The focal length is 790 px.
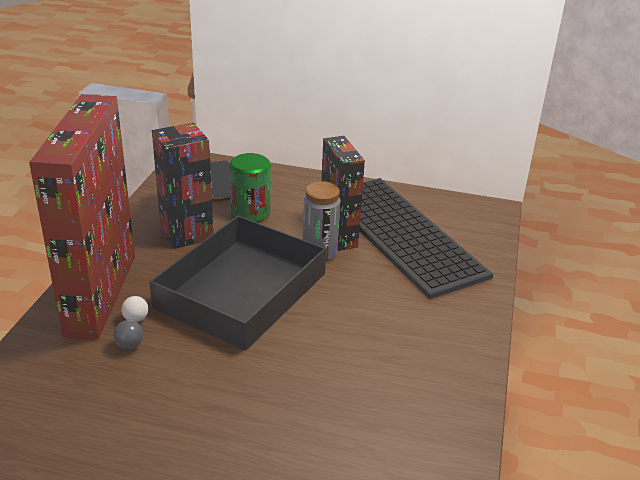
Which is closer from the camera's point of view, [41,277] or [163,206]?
[163,206]

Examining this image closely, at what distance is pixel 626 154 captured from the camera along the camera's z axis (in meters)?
3.284

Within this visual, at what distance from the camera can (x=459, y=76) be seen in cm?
159.9

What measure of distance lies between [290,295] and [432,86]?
2.060 ft

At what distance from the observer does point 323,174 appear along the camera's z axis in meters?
1.386

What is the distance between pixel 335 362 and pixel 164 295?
0.281 metres

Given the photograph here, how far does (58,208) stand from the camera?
1.041 m

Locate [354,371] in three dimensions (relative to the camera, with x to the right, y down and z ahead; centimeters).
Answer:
(5.0, 18.9, 113.3)

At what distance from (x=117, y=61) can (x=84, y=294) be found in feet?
10.053

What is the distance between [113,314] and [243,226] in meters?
0.278

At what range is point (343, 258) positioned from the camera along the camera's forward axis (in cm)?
136.5

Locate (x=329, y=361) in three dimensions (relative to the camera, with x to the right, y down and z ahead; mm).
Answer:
(14, 177, 1148)

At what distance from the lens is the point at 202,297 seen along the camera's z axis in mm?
1256

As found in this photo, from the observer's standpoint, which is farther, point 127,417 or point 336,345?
point 336,345

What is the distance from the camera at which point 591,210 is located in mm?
2919

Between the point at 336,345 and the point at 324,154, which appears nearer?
the point at 336,345

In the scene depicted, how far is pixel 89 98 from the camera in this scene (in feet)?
3.836
